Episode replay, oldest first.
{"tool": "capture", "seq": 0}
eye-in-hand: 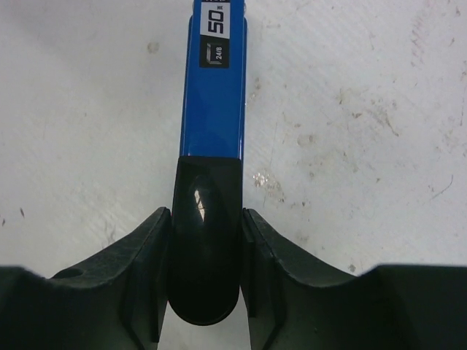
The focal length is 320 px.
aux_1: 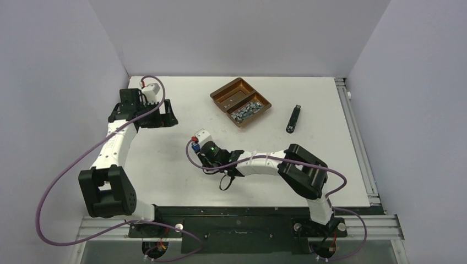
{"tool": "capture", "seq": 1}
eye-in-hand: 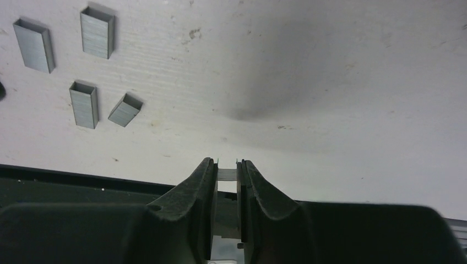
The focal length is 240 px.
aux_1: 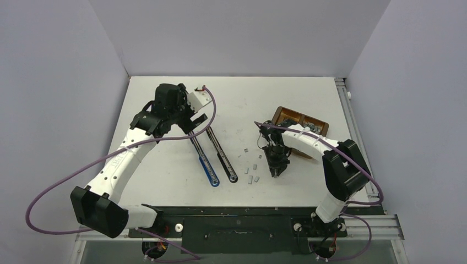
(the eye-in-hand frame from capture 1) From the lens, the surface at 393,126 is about 17.1 centimetres away.
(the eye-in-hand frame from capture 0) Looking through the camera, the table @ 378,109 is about 18.5 centimetres away.
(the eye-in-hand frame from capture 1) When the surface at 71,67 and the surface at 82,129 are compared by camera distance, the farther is the surface at 82,129.
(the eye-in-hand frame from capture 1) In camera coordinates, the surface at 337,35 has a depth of 11.9 centimetres.
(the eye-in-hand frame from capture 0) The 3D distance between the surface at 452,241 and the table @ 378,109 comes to 8.6 centimetres.
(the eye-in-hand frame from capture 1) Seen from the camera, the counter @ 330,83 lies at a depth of 14.3 centimetres.
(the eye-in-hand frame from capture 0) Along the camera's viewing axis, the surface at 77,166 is 16.9 centimetres out.
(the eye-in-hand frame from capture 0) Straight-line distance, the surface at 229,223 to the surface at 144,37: 11.7 centimetres.
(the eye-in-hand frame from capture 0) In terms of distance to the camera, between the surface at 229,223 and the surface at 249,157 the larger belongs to the surface at 249,157.
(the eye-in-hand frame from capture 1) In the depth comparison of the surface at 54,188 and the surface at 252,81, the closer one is the surface at 252,81.
